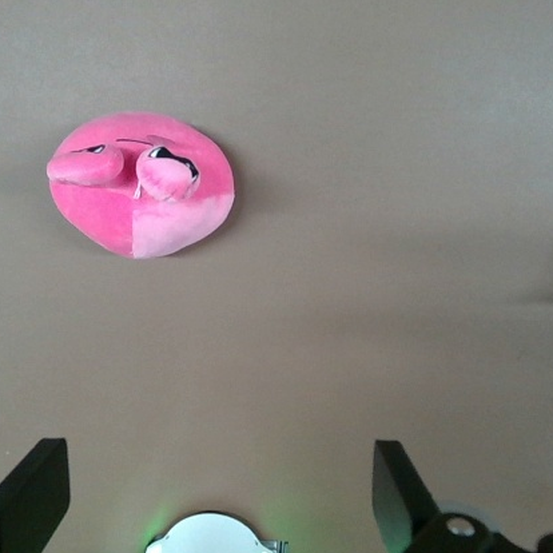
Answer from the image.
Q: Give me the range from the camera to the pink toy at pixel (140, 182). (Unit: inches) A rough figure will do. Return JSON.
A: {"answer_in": 17}
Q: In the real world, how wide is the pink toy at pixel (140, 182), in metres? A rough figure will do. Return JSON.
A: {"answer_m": 0.17}
